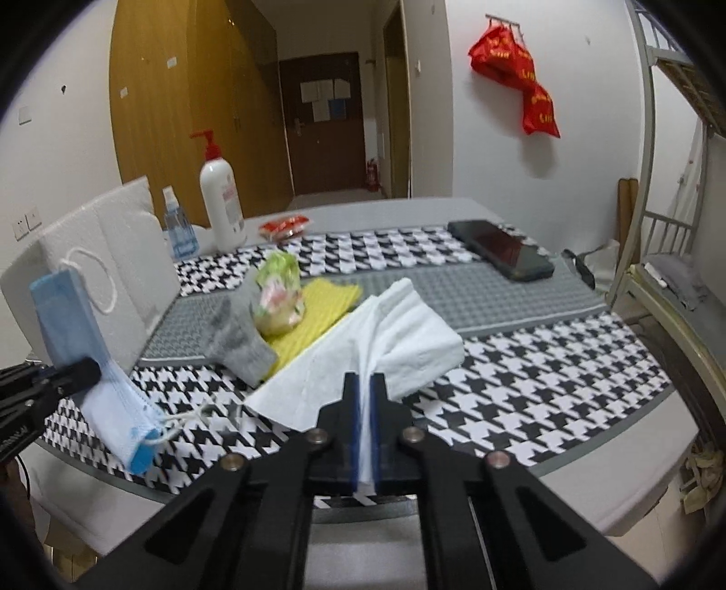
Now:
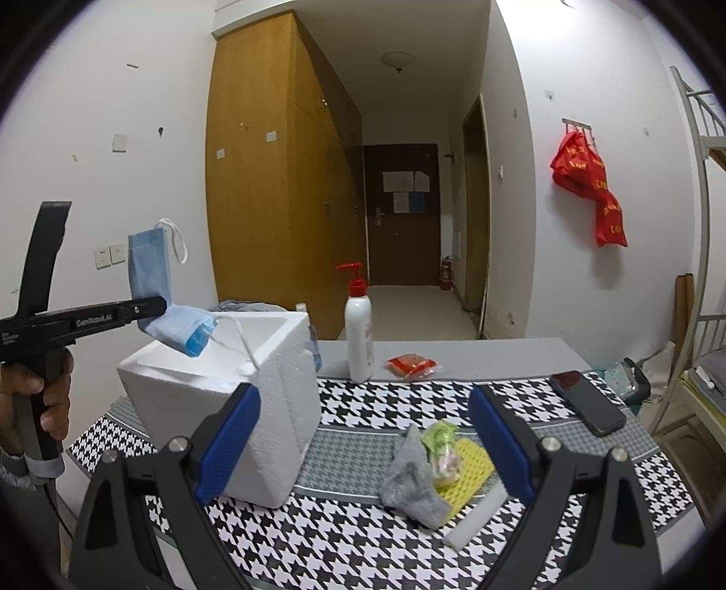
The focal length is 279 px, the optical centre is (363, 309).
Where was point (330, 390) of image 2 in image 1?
[198, 266]
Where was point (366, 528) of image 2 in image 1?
[191, 393]
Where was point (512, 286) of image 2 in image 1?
[433, 174]
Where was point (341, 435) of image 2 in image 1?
[194, 301]
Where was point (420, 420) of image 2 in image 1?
hidden
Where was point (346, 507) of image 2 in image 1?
[178, 372]
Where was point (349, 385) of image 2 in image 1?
[217, 257]
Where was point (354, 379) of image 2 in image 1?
[221, 248]
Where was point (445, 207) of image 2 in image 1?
[368, 111]
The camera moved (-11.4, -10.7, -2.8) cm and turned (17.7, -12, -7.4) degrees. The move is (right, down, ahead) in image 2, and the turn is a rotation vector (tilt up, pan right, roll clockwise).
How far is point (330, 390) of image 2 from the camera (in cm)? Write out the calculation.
Match in image 1: (198, 266)
Lens distortion: too large to triangulate
Estimated depth ≈ 45.2 cm
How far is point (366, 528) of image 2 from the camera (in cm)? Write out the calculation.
Match in image 1: (191, 393)
Lens distortion: too large to triangulate
Estimated depth ≈ 21.2 cm
